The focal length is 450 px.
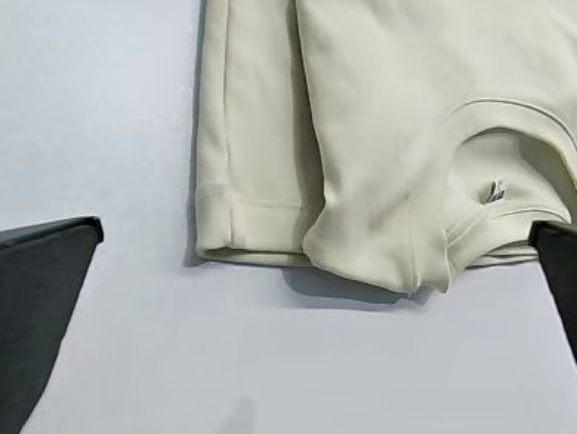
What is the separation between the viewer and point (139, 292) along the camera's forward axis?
0.14 m

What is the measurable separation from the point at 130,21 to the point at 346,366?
0.14 m

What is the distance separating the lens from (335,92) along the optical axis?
172mm

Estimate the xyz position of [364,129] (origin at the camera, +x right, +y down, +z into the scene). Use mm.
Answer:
(31, -35, 177)

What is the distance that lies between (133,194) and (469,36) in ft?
0.60

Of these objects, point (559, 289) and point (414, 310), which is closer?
point (559, 289)

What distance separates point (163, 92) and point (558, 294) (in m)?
0.13

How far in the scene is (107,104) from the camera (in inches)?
5.49

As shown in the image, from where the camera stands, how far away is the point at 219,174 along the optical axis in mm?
150

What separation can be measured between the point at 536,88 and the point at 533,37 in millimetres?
33

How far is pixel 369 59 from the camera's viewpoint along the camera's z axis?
0.602 ft

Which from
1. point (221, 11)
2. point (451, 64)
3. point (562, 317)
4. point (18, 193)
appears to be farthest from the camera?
point (451, 64)

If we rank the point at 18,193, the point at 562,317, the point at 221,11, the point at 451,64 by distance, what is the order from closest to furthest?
the point at 562,317 < the point at 18,193 < the point at 221,11 < the point at 451,64

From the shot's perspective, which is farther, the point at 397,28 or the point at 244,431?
the point at 397,28

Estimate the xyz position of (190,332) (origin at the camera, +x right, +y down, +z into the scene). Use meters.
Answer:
(-0.030, 0.035, 0.142)

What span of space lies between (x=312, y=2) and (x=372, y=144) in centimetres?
6.0

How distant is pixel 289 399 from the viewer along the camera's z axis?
154 millimetres

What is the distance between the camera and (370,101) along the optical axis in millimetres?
180

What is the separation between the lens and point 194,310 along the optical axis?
0.14 m

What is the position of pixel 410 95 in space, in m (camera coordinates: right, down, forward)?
(0.054, -0.054, 0.193)

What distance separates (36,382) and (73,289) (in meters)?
0.02

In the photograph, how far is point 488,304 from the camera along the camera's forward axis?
0.20 m

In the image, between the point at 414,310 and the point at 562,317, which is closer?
the point at 562,317
